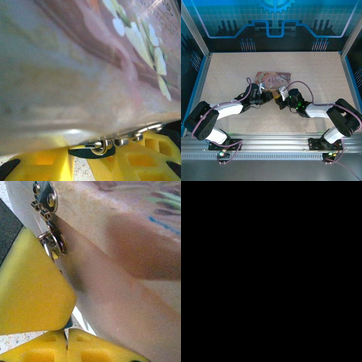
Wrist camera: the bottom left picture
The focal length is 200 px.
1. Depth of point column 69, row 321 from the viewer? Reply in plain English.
Relative to the camera, point column 69, row 321 sits at a depth of 80 mm.
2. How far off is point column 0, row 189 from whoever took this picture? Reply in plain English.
The z-distance from the camera to point column 0, row 189 is 331 mm.
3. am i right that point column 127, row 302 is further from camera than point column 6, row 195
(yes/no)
no
